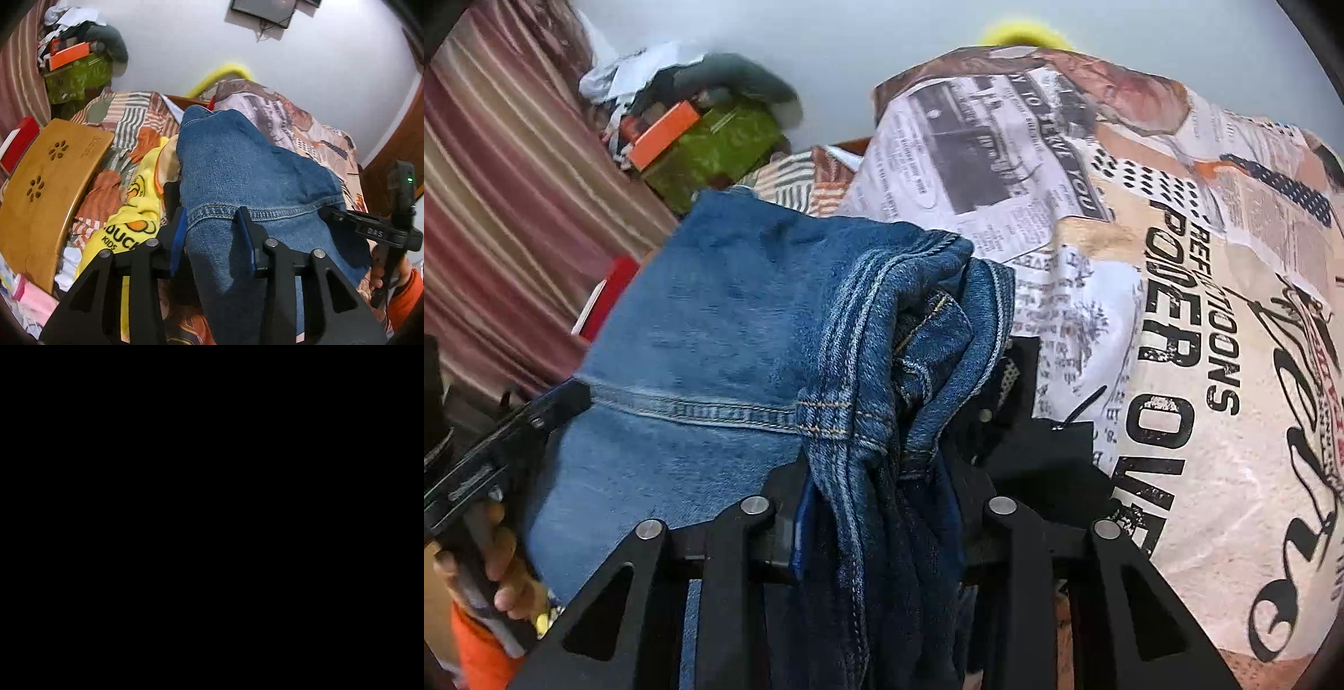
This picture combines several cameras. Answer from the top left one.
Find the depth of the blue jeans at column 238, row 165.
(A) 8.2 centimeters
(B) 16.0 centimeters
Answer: B
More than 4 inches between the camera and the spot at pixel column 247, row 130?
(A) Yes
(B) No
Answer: A
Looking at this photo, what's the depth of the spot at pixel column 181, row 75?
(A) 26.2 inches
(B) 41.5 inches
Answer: B
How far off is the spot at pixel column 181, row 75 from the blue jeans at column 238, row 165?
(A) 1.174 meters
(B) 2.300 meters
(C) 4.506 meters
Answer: A
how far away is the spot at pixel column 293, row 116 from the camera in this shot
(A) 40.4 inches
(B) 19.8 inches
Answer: B
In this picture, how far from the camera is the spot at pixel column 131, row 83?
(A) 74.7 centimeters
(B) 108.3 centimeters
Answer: B
